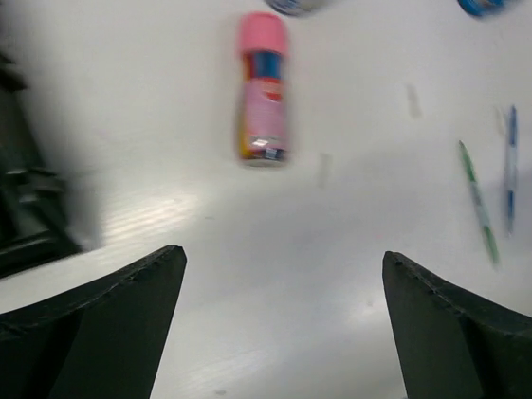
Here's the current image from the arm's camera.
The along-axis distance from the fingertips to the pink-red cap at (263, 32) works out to 231 mm.
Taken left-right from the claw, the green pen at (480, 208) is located 203 mm to the right.
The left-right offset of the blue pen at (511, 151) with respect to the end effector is 241 mm to the right.
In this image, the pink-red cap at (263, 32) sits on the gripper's left.
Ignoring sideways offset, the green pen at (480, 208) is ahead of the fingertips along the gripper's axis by 179 mm.
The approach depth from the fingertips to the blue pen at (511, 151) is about 233 mm.
